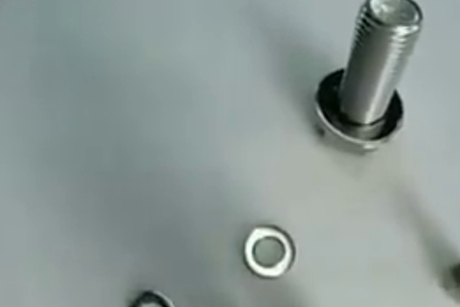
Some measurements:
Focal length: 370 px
Query: Does the small washer at (x=265, y=232) stretch wider than 3.6 centimeters? Format: JSON
Result: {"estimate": false}
